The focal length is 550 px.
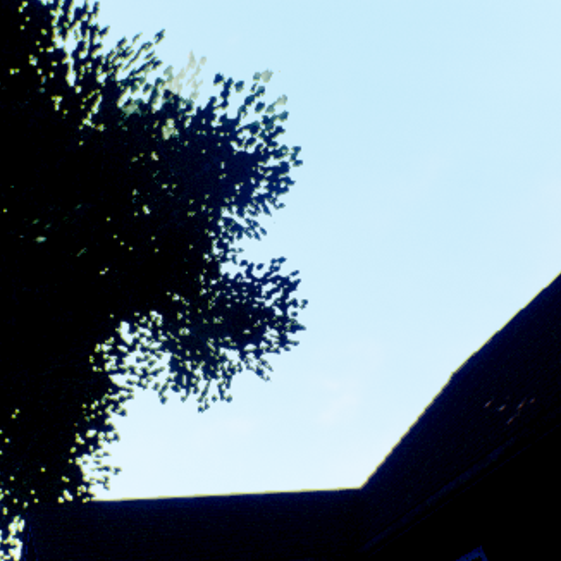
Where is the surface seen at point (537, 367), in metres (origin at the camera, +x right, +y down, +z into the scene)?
(4.11, 1.39, 9.02)

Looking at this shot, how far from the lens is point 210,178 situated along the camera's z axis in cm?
1743

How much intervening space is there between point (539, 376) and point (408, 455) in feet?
15.5

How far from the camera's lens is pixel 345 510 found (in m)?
12.7

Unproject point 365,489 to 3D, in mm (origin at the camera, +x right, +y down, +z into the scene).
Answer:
(2079, 5173, 13766)

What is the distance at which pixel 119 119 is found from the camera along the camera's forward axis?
18929mm

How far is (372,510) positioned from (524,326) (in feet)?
17.0

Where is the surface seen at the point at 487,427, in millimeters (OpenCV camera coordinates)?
(3252, 2321, 8844)

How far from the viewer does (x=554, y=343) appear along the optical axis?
30.3ft

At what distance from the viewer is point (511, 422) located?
8.02 metres

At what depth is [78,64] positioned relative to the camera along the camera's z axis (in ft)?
54.4

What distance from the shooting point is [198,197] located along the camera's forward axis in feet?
55.9

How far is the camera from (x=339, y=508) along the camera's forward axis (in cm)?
1277

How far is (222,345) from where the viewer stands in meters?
17.5

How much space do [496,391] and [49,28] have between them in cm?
1445
